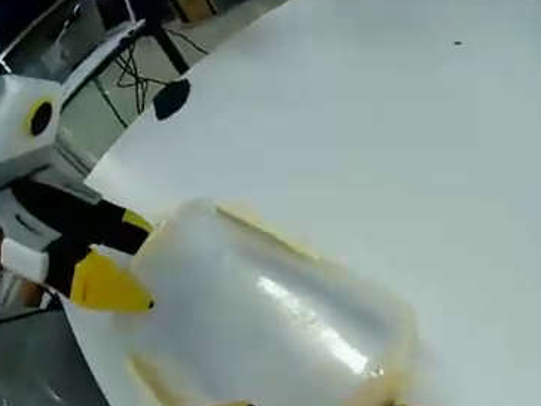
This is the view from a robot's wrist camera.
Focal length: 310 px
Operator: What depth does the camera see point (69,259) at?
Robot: The depth is 14.5 centimeters.
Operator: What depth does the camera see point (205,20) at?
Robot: The depth is 391.6 centimeters.
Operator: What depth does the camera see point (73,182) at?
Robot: The depth is 20.7 centimeters.
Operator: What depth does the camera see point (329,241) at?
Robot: The depth is 23.4 centimeters.
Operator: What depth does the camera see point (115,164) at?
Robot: The depth is 49.4 centimeters.
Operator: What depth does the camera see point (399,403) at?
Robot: The depth is 14.6 centimeters.
